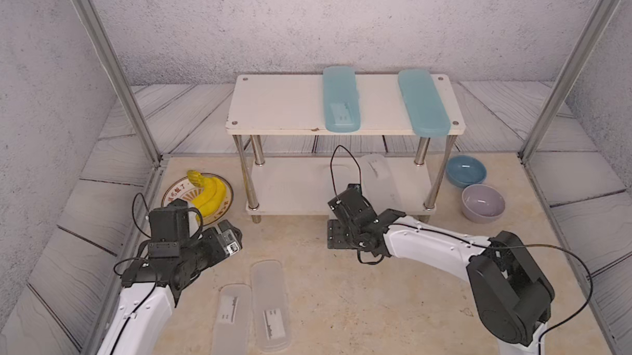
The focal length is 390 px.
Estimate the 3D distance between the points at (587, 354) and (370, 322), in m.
0.471
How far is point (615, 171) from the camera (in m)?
0.907
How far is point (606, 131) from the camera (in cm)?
93.3
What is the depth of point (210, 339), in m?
0.866
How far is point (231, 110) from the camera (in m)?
0.856
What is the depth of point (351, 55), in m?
1.020
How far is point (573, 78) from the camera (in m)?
1.034
